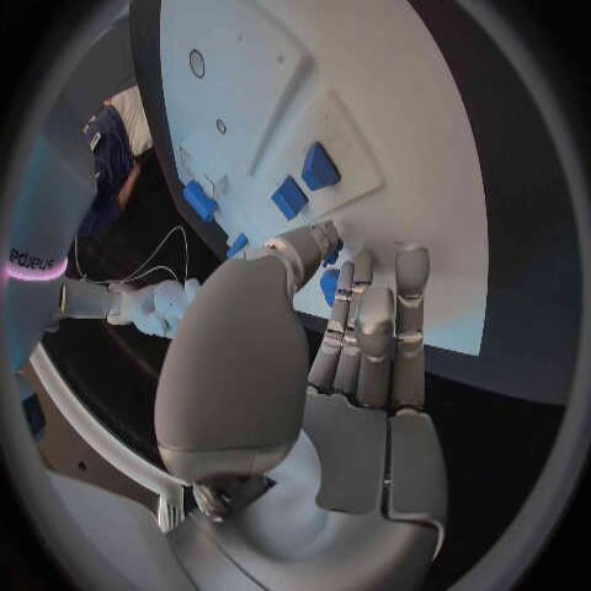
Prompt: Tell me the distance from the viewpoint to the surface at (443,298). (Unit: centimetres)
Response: The surface at (443,298) sits about 10.7 cm away.

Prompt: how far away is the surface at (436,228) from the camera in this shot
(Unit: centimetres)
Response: The depth is 7.8 cm.

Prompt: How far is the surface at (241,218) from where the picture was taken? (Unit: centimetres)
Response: It's about 24.8 cm away.

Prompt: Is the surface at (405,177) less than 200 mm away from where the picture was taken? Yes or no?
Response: Yes

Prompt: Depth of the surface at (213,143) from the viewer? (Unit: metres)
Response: I'd say 0.143 m.

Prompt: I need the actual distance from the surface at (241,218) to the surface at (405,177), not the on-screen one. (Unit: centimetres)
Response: Roughly 23.3 cm.

